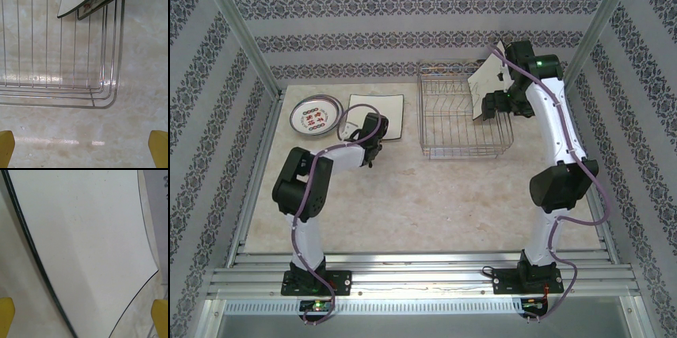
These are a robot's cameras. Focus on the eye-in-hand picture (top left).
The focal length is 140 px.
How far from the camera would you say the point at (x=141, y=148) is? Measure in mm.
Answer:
353 mm
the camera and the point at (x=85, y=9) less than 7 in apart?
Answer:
No
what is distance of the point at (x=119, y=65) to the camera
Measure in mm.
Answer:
285 mm
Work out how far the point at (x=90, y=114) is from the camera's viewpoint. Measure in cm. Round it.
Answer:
34 cm
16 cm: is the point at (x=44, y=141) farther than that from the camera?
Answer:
Yes
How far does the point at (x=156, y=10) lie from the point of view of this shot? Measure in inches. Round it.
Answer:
12 in
